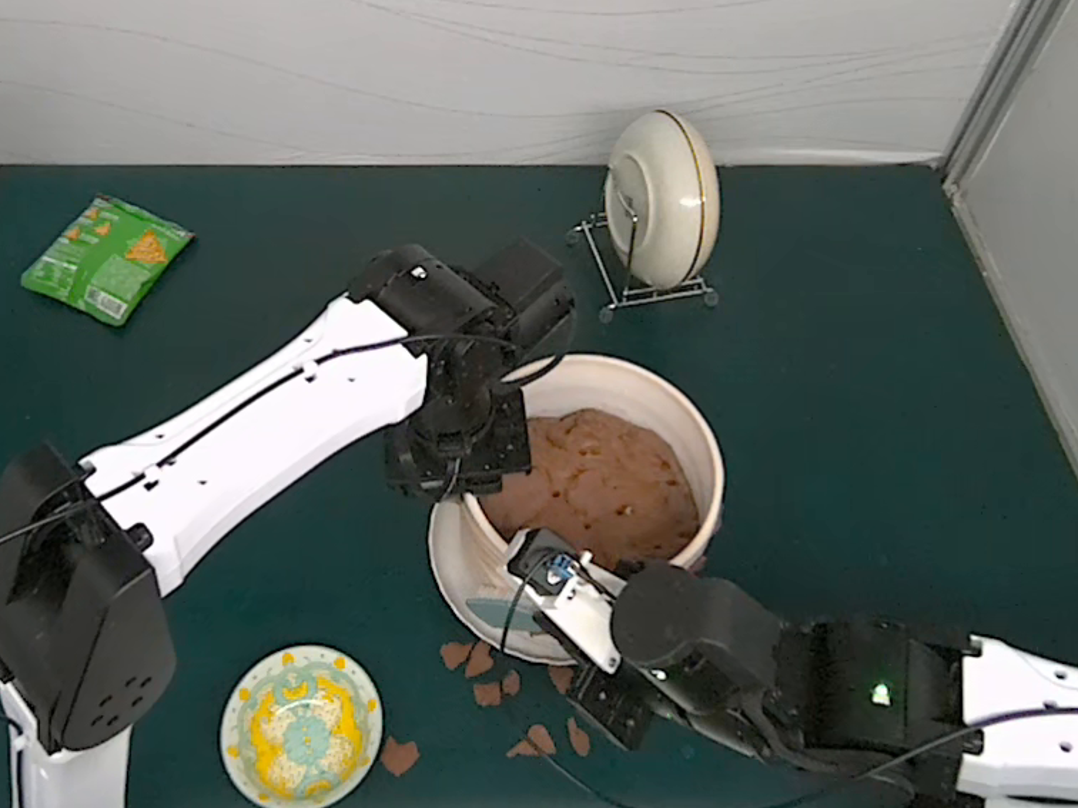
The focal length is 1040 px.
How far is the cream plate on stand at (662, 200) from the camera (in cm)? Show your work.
Edges: (662, 110), (662, 291)
Physical size ≈ 17.7 cm
Size in pixels = 291 - 110 = 181 px
Distance from the camera = focal length * physical size / size in pixels = 1040 * 17.7 / 181 = 101.7 cm
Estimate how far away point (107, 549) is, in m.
0.456
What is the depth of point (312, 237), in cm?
115.7
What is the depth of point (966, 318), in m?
1.118
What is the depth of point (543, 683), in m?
0.860
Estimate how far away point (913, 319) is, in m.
1.121
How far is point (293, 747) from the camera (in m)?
0.820
